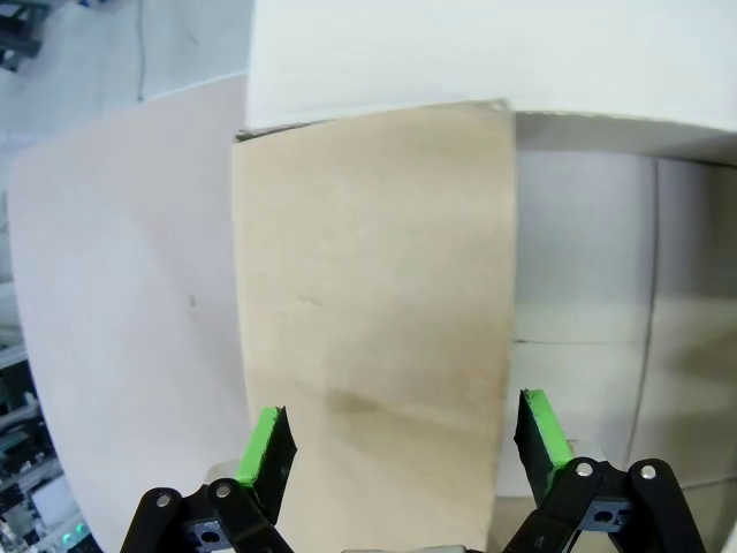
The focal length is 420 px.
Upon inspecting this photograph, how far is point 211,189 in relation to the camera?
0.295 meters

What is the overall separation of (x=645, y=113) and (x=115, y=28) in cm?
182.8

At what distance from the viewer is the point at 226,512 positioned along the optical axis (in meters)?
0.083

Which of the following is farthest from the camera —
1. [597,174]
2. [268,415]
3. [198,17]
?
[198,17]

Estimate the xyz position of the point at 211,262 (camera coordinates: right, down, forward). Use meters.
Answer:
(-0.121, -0.016, 0.305)

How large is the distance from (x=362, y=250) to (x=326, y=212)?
0.021 meters

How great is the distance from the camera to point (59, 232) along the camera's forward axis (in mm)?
350

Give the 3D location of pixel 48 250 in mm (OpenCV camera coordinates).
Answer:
(-348, -35, 360)

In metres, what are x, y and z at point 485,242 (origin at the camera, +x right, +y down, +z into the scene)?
(0.040, -0.014, 0.139)

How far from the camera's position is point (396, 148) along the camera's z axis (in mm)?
146

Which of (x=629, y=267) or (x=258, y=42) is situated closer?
(x=258, y=42)

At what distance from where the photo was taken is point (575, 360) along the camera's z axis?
0.249 metres

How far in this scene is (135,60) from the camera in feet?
4.011

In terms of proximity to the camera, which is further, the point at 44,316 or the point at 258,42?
the point at 44,316

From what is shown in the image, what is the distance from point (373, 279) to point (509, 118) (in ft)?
0.252

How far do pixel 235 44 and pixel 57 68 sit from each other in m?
1.047

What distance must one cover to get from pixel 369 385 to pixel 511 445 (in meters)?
0.163

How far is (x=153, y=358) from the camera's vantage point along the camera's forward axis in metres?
0.339

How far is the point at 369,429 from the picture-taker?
0.162m

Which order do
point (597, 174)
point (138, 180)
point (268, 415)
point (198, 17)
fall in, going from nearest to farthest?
point (268, 415), point (597, 174), point (138, 180), point (198, 17)

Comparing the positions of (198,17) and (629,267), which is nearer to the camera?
(629,267)

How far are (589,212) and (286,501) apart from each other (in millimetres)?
239

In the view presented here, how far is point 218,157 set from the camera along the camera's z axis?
290 mm
